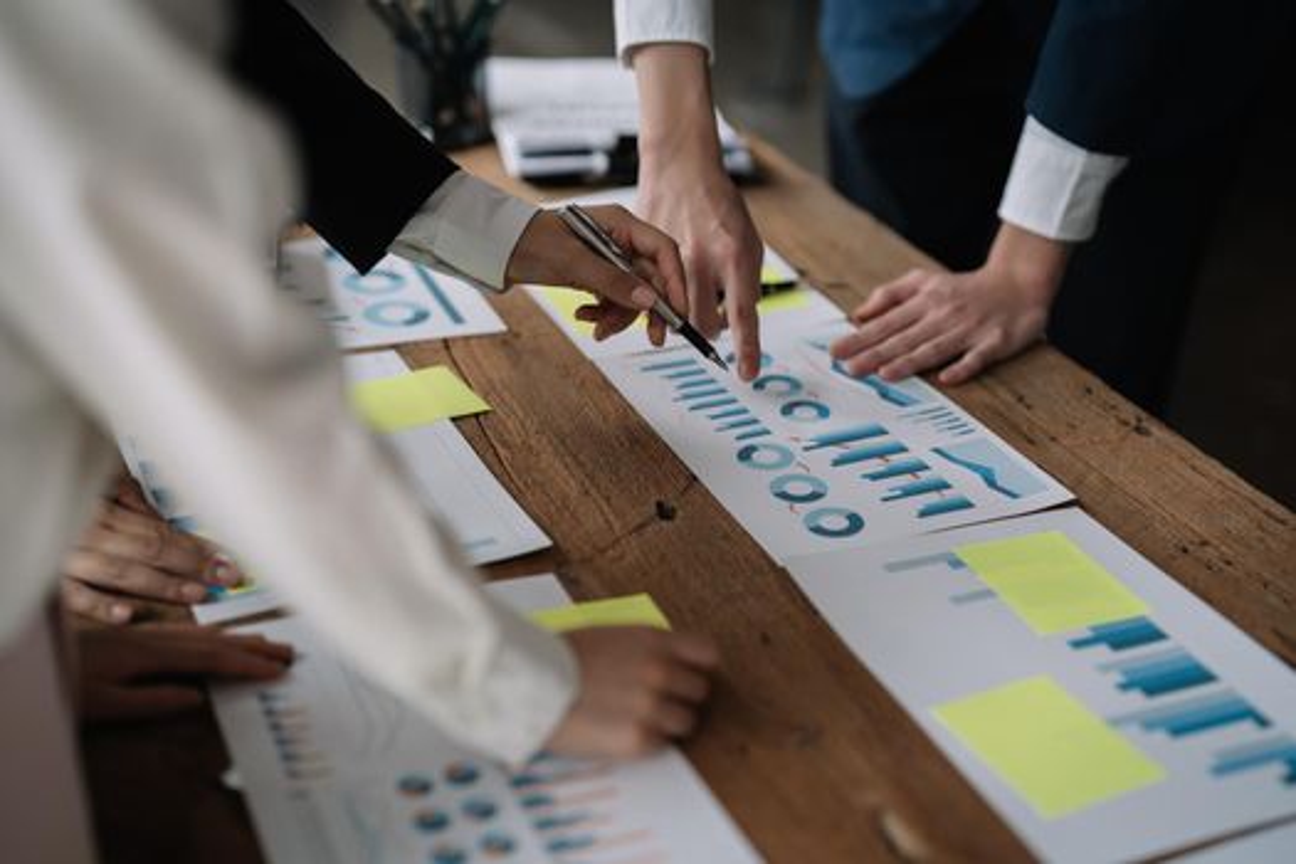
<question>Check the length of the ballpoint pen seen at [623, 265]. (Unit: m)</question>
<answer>0.13 metres end to end.</answer>
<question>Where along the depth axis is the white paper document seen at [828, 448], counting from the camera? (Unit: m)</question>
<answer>Estimated at 1.12 metres.</answer>
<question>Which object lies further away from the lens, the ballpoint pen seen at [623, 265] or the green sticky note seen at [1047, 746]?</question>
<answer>The ballpoint pen sits farther back.</answer>
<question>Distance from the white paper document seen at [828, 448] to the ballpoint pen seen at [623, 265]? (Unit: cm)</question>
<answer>Best guess: 16 centimetres.</answer>
